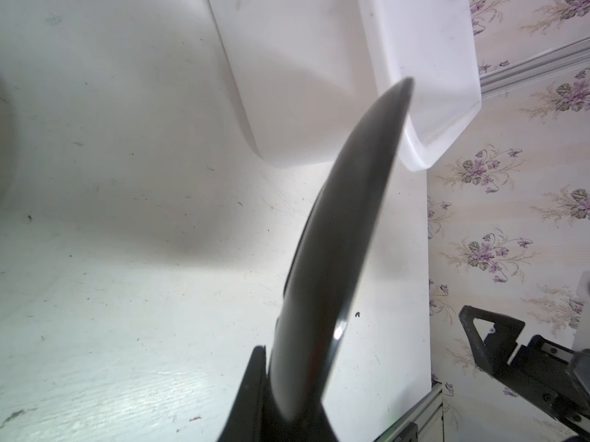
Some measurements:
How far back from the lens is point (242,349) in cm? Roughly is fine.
~22 cm
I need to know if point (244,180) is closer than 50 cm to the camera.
yes
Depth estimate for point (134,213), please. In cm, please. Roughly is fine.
~16 cm
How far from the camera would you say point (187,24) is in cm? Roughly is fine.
~20 cm
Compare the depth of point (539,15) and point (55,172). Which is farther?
point (539,15)
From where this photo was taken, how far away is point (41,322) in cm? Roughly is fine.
~13 cm
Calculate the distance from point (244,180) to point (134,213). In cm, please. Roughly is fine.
~10 cm
